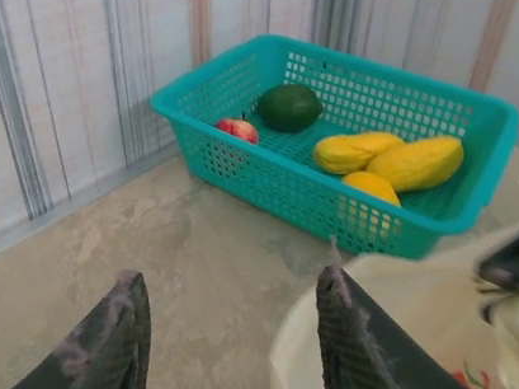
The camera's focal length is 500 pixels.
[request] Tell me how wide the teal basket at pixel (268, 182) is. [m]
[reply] Approximately 0.356 m
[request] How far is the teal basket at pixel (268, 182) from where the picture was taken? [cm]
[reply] Approximately 51.0 cm
